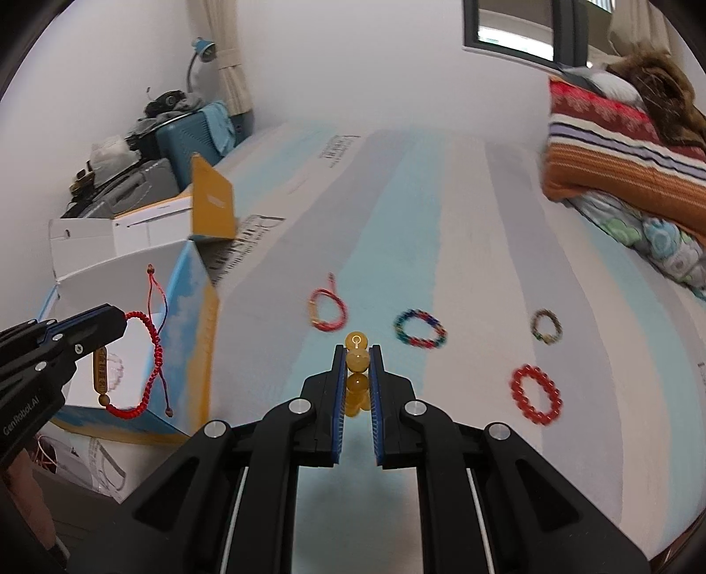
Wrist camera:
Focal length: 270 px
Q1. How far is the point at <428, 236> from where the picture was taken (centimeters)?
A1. 50.8 centimeters

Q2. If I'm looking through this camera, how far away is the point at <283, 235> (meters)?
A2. 0.522 meters

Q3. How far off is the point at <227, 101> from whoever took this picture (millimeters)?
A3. 890 millimeters

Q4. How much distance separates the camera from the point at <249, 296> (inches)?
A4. 15.4 inches

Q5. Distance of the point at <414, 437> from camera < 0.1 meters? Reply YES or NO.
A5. YES

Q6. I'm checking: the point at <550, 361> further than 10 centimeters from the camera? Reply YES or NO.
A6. YES

